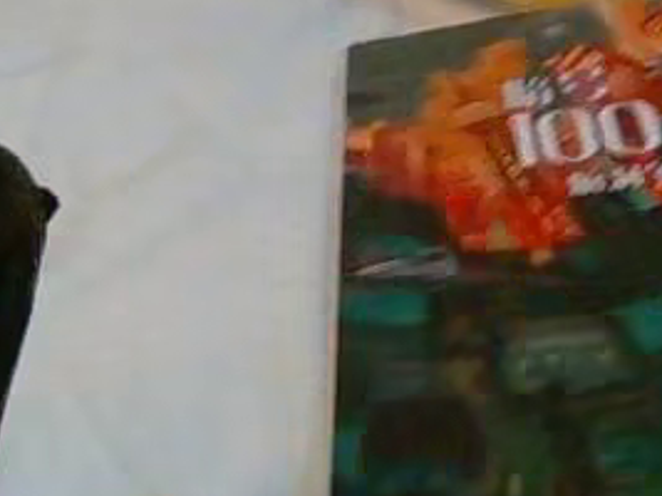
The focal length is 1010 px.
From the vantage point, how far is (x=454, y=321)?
10.11 inches

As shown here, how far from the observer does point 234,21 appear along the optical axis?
395 mm

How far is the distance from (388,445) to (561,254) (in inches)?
2.75

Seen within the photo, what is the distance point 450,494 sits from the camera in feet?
0.738

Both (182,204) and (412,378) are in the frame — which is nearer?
(412,378)

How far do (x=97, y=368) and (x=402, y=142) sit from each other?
11.2 centimetres

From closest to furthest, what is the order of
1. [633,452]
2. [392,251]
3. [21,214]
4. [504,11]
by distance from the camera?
[21,214], [633,452], [392,251], [504,11]

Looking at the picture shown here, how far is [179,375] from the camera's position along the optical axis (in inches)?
10.45

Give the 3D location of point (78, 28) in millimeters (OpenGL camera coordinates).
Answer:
(-104, 90, -405)

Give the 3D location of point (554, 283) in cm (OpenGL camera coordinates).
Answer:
(5.6, -0.9, -25.9)

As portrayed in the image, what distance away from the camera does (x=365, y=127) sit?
1.042 feet

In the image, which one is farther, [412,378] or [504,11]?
[504,11]

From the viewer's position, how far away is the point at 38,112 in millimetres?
359

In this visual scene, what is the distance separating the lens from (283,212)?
0.989ft

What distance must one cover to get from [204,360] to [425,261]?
0.064 metres

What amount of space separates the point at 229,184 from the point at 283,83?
59mm

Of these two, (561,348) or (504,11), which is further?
(504,11)

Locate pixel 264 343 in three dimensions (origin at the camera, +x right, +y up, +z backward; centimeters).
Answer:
(-1.8, -2.4, -26.9)

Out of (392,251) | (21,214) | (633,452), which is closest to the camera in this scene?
(21,214)

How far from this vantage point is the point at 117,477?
25.1 cm

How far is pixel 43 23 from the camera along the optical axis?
0.412 m

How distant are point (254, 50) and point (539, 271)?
160mm

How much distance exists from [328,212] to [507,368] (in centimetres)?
7.9
